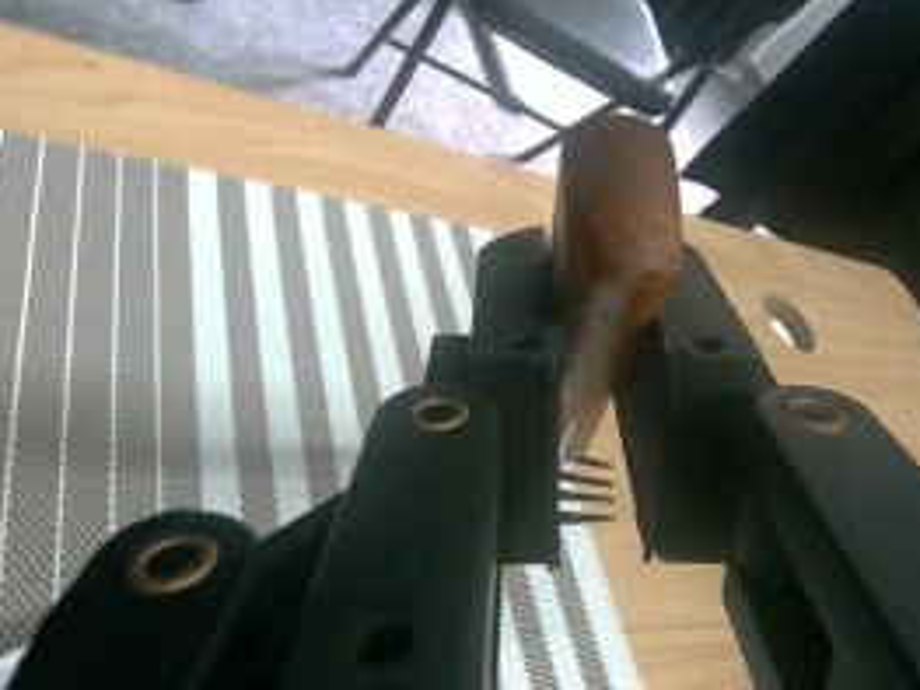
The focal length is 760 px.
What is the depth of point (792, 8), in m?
1.014
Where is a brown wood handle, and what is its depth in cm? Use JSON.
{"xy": [610, 260], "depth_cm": 8.0}
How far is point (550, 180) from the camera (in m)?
0.457
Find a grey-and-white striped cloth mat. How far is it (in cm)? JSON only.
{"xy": [33, 341], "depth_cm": 22.5}
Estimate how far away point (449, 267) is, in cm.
35.4
